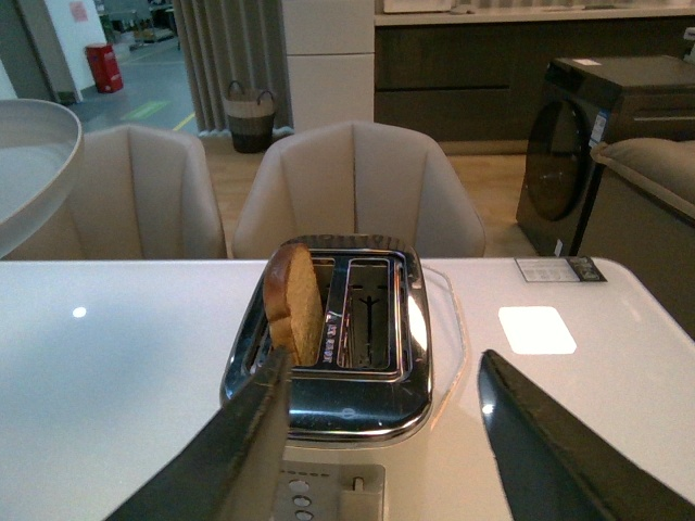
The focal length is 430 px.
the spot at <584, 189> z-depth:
172.0 centimetres
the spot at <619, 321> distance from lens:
63.1 centimetres
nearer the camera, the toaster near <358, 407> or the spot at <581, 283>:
the toaster near <358, 407>
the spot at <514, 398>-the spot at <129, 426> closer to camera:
the spot at <514, 398>
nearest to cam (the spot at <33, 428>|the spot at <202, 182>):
the spot at <33, 428>
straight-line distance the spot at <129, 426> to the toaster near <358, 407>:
35.5 centimetres
